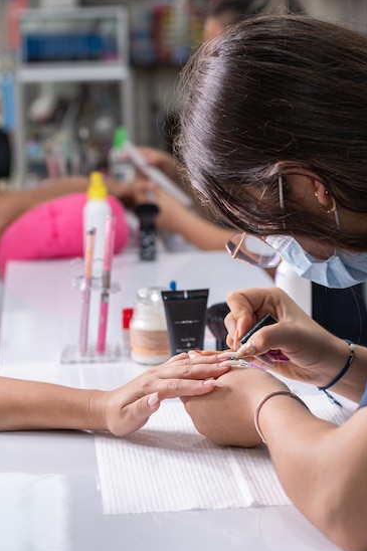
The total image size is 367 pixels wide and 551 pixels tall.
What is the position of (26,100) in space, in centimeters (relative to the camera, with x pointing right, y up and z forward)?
(-75, 83, 425)

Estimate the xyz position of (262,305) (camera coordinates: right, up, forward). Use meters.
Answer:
(0.12, -0.04, 1.29)

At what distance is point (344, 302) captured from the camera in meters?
1.47

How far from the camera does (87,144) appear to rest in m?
3.55

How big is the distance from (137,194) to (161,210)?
18 cm

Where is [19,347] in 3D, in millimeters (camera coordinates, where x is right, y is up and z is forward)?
(-285, -125, 1552)

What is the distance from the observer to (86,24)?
430 centimetres

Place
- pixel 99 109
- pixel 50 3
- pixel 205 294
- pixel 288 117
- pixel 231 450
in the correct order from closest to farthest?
pixel 288 117
pixel 231 450
pixel 205 294
pixel 99 109
pixel 50 3

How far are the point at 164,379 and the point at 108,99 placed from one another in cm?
328

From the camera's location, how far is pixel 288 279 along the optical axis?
4.84ft

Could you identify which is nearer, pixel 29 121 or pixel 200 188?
pixel 200 188

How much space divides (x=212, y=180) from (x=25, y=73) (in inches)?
134

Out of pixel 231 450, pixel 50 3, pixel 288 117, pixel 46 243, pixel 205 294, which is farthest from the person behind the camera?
pixel 50 3

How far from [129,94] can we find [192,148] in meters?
3.29

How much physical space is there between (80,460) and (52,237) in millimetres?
1235

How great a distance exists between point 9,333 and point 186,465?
2.24 feet

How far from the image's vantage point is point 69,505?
959mm

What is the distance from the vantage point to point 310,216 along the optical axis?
0.97 meters

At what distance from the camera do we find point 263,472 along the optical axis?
1.04 m

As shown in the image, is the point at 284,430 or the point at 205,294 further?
the point at 205,294

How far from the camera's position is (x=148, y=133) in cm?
533

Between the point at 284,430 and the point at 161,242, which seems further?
the point at 161,242

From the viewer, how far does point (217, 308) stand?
142 cm
